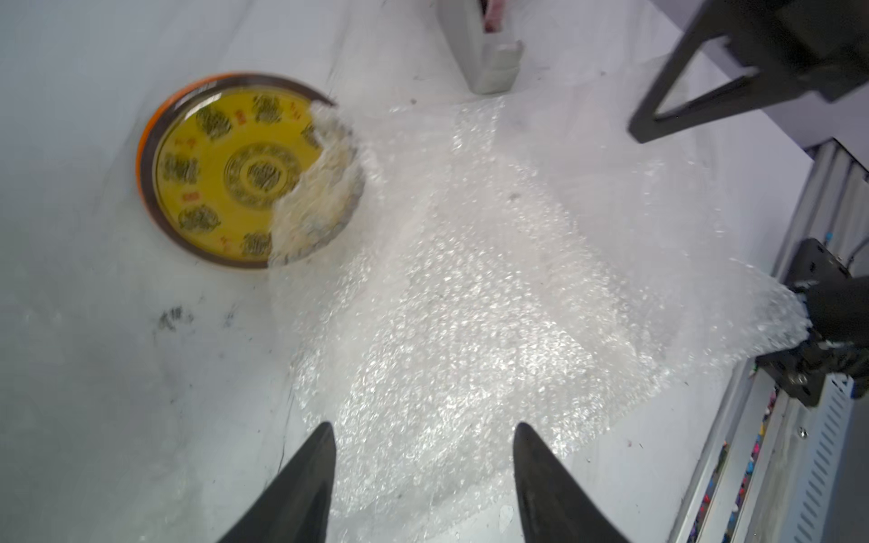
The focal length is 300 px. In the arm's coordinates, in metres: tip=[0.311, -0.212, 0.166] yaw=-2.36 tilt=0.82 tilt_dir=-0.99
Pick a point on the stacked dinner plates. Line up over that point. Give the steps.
Stacked dinner plates: pixel (221, 173)
Going straight down, the gripper lands at: (391, 403)
Gap right in the picture ~ -0.138 m
Gap up in the picture ~ 0.156 m
Picture right, in the arm's axes = (cos(yaw), sin(yaw)) = (cos(-2.36), sin(-2.36)) = (-0.710, -0.704)
Picture up, in the arm's axes = (-sin(yaw), cos(yaw)) = (0.704, -0.710)
Move = gap right * picture right + gap up * picture up = -0.138 * (-0.710, -0.704) + 0.156 * (0.704, -0.710) = (0.208, -0.014) m
Target = tip + move = (0.311, -0.212) + (0.208, -0.014) = (0.519, -0.226) m
Length of the move = sqrt(0.208**2 + (-0.014)**2) = 0.208 m
Already lined up (within 0.02 m)? 0.208 >= 0.02, so no
